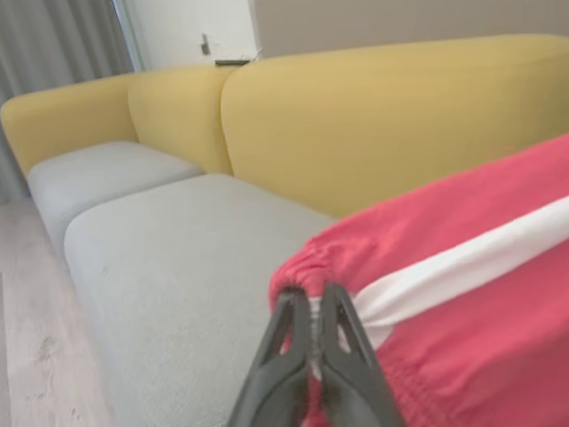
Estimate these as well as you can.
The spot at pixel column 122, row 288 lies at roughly 851 mm from the camera.
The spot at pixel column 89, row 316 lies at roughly 893 mm from the camera.
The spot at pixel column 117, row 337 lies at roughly 726 mm from the camera.
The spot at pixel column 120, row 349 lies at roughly 699 mm from the camera.
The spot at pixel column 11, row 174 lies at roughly 3070 mm from the camera.
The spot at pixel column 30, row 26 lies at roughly 2984 mm from the camera.
